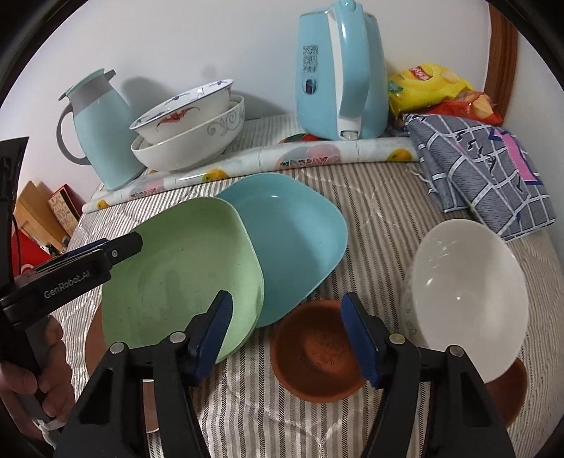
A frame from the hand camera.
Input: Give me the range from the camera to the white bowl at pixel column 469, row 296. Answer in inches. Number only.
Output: 5.8
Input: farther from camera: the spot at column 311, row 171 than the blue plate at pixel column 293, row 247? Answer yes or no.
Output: yes
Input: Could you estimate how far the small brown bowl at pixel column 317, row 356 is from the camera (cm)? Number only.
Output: 14.4
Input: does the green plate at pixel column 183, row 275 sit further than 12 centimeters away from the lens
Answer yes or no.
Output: yes
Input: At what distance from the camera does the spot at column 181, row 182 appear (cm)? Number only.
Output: 27.2
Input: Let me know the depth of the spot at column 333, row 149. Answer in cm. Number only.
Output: 24.4
